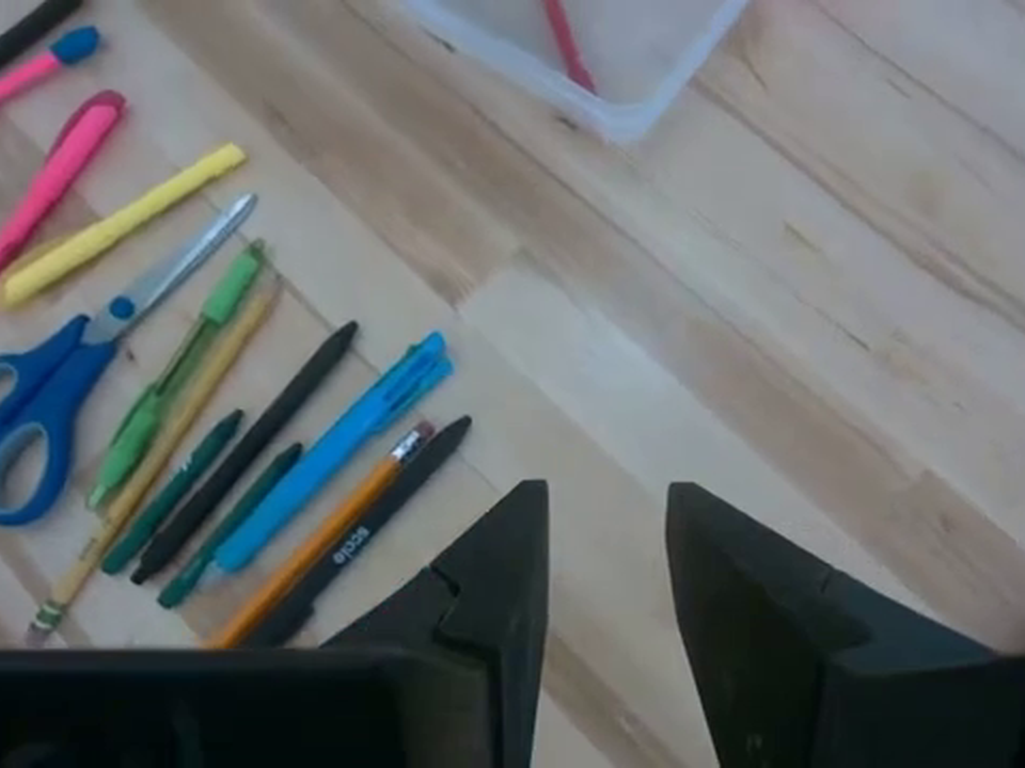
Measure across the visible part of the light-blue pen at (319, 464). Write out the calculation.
Actual span ≈ 13.2 cm
Edge pixels: (216, 563), (444, 347)
Span in the image = √((444 - 216)² + (563 - 347)²) = 314 px
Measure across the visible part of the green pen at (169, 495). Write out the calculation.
Actual span ≈ 8.9 cm
Edge pixels: (105, 572), (240, 412)
Span in the image = √((240 - 105)² + (572 - 412)²) = 209 px
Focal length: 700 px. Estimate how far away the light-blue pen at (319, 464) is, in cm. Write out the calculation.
Depth = focal length · actual span / span in the image = 700 · 13.2 / 314 = 29.4 cm
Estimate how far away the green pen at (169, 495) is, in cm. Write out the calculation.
Depth = focal length · actual span / span in the image = 700 · 8.9 / 209 = 29.8 cm
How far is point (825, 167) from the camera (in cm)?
31.9
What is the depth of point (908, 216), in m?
0.31
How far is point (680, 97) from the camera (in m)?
0.33
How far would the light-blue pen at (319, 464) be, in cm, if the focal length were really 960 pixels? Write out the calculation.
Depth = focal length · actual span / span in the image = 960 · 13.2 / 314 = 40.4 cm
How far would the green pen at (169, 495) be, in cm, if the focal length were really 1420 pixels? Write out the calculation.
Depth = focal length · actual span / span in the image = 1420 · 8.9 / 209 = 60.5 cm
